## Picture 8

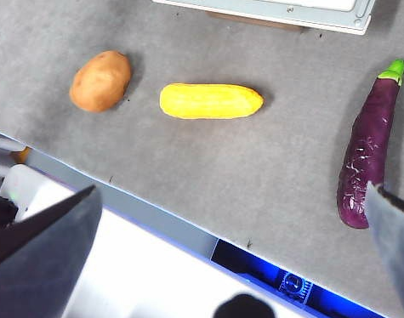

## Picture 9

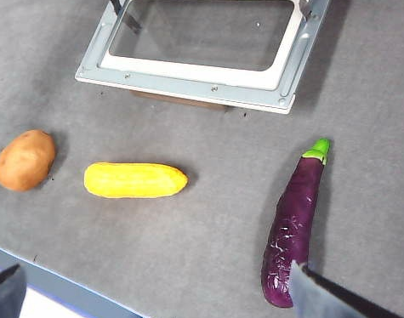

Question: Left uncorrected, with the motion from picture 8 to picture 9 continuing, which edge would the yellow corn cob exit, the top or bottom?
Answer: bottom

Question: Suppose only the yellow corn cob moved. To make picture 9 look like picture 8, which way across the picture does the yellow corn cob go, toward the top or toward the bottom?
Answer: toward the top

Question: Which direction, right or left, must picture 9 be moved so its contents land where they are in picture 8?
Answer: right

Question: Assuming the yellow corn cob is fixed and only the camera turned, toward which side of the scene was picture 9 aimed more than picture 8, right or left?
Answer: right

